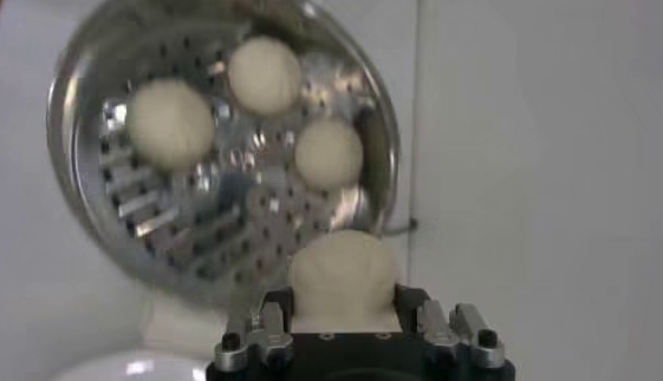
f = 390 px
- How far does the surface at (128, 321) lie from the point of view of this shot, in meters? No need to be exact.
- approximately 0.45 meters
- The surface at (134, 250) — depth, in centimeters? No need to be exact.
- approximately 33 centimeters
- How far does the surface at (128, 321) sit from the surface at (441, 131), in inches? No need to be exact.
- approximately 21 inches
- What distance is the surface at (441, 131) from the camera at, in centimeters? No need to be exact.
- approximately 64 centimeters
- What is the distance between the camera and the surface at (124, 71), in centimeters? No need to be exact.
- approximately 36 centimeters
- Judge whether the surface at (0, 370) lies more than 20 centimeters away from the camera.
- yes
